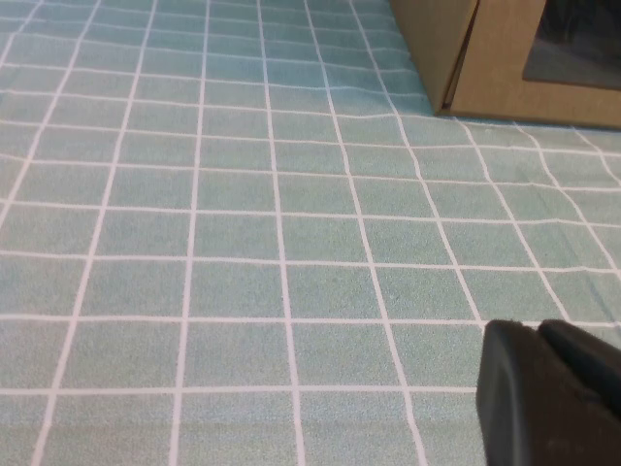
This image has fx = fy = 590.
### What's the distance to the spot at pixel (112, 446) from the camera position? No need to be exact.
The camera is 0.22 m from the spot at pixel (112, 446).

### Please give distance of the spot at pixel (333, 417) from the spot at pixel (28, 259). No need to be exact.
~0.17 m

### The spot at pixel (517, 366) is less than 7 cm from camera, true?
no

